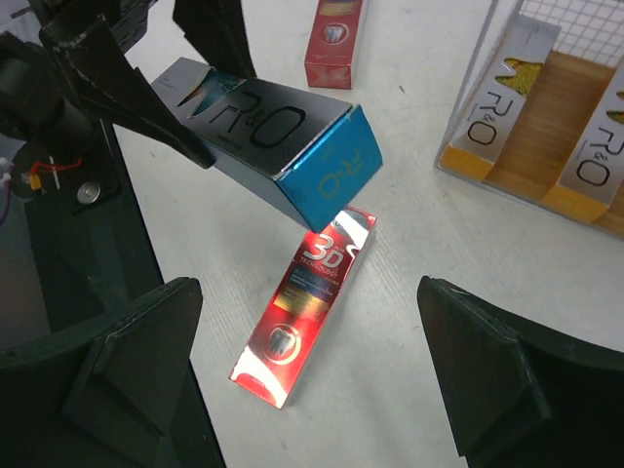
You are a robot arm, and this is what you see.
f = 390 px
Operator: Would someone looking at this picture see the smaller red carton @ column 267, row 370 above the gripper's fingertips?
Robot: no
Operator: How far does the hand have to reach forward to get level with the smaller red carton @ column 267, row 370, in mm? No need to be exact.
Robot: 44
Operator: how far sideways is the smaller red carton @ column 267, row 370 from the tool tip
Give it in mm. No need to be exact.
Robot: left: 34
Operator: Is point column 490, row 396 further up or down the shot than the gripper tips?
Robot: down
